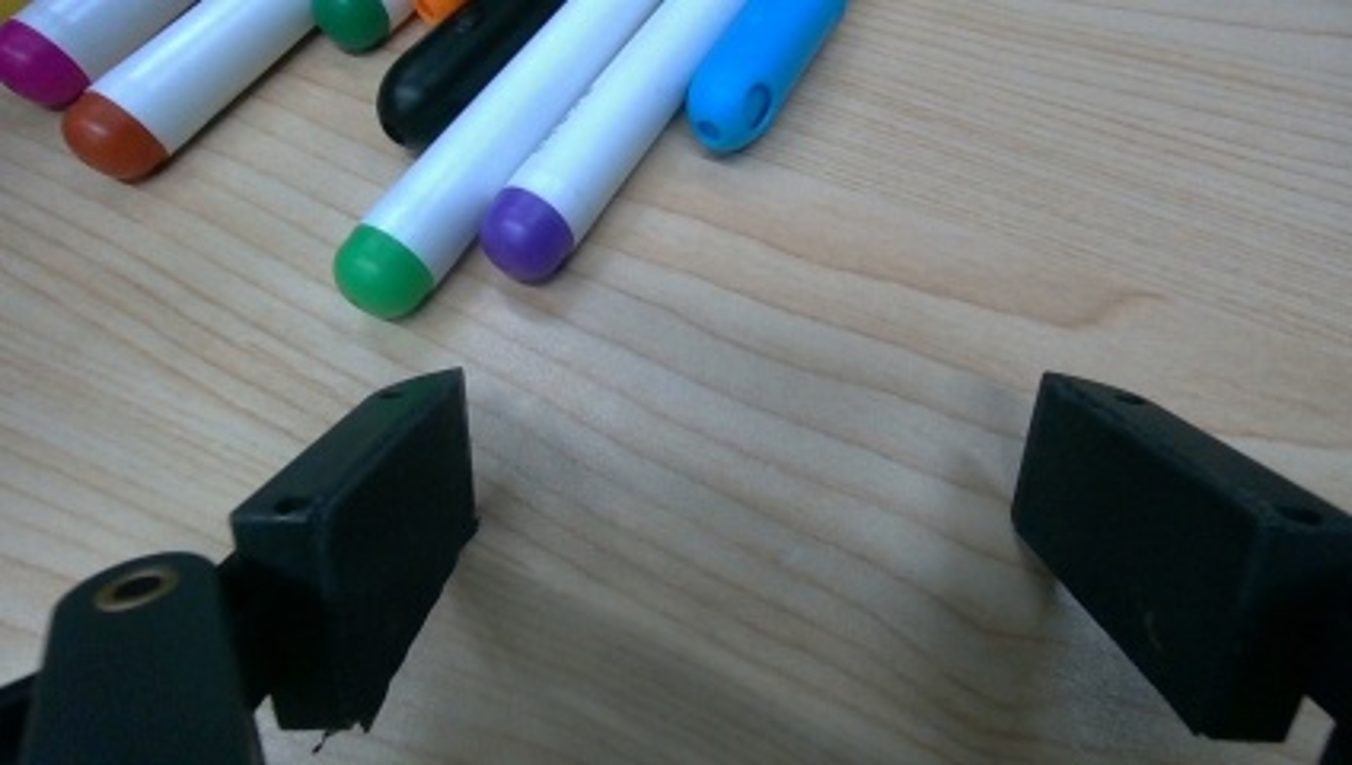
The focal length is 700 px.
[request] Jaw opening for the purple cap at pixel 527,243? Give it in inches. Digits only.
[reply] 0.6
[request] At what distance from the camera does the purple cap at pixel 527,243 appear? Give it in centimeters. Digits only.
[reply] 11.2
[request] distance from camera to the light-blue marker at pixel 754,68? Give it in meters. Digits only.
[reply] 0.125
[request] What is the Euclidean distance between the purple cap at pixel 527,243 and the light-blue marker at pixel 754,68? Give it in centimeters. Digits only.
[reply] 5.3
